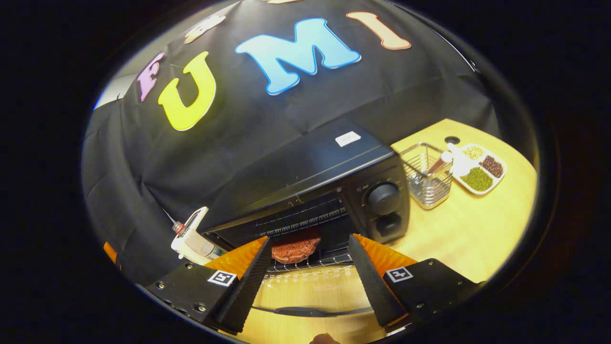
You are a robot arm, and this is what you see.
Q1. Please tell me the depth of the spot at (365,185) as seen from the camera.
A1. About 0.134 m from the camera.

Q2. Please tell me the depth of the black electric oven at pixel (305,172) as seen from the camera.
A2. About 0.172 m from the camera.

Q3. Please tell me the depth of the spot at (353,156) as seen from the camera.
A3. About 0.148 m from the camera.

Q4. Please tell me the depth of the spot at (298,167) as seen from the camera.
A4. About 0.195 m from the camera.

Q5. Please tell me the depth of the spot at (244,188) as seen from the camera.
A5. About 0.239 m from the camera.

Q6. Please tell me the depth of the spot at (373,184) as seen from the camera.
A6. About 0.133 m from the camera.

